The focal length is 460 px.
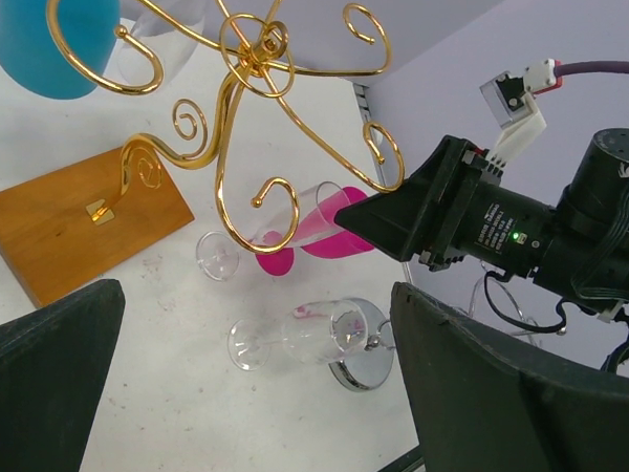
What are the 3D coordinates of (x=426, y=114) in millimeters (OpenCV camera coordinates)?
(223, -244, 940)

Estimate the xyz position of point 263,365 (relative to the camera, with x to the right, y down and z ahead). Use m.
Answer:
(-0.069, 0.174, 0.606)

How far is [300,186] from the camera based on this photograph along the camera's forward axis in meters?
0.76

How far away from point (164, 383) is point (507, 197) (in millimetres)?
401

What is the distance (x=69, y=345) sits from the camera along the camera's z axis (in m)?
0.10

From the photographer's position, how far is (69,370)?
4.16 inches

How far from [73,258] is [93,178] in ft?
0.31

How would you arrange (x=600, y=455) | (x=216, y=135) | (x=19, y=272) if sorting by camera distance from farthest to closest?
(x=19, y=272)
(x=216, y=135)
(x=600, y=455)

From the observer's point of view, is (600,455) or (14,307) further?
(14,307)

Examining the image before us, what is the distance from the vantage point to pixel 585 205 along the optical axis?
0.961 feet

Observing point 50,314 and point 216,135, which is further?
point 216,135

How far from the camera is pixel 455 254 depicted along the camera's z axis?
36.7 cm

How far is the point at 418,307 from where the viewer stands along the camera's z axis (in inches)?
4.91

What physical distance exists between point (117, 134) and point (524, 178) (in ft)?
2.21

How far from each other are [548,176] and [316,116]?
0.41 meters

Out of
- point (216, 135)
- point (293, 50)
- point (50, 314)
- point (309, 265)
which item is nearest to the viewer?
point (50, 314)

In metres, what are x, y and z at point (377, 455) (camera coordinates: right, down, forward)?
(0.097, 0.339, 0.709)

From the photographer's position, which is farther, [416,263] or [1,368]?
[416,263]

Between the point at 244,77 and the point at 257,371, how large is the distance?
1.393 ft

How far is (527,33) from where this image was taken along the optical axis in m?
0.81

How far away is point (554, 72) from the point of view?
0.31m

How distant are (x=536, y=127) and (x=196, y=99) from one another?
0.47 metres

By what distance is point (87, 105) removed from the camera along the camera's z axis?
0.53 metres
